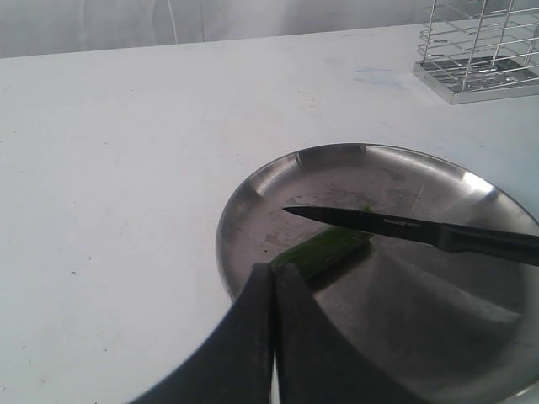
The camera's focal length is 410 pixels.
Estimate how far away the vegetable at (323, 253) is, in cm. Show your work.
Physical size ≈ 2.3 cm
Edge pixels: (314, 236), (330, 265)
Size in the image = √((330 − 314)² + (265 − 236)²) = 33 px
Depth = focal length × physical size / size in the image = 410 × 2.3 / 33 = 28.6 cm
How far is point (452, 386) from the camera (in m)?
0.235
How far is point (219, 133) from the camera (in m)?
0.460
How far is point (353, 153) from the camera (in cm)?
39.4
